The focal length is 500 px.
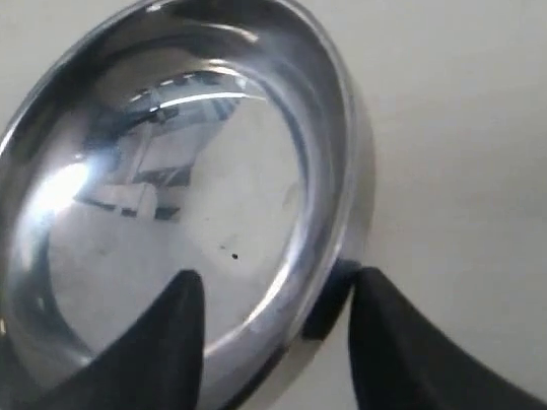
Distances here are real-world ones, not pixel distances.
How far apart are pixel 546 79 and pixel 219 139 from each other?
4.44 inches

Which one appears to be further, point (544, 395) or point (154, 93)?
point (154, 93)

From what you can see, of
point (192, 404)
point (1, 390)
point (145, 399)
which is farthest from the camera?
point (1, 390)

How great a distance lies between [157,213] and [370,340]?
9.2 cm

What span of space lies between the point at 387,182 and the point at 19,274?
4.86 inches

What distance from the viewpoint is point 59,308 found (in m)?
0.156

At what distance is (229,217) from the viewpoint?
16.4 centimetres

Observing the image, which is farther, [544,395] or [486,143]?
[486,143]

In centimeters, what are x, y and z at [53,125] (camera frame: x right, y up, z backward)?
(-7.2, 2.6, -16.4)

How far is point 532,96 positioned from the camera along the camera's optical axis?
0.167 meters

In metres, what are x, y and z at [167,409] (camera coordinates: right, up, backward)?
(-0.017, -0.033, -0.085)

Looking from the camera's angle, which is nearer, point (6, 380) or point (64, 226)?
point (6, 380)

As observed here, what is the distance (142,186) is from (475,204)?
0.361 feet

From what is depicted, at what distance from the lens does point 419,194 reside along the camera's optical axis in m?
0.171

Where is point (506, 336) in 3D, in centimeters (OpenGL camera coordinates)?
(6.6, -3.7, -14.4)

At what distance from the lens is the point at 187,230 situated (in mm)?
166

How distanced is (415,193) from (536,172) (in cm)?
3.8

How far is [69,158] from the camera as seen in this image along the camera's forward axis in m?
0.169

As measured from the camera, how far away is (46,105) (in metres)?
0.160

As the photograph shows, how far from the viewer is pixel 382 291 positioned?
104 mm

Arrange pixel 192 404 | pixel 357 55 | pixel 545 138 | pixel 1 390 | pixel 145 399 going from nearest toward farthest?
pixel 145 399 → pixel 192 404 → pixel 1 390 → pixel 545 138 → pixel 357 55

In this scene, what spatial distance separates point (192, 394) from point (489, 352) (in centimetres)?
8.7

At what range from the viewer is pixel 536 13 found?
178 mm
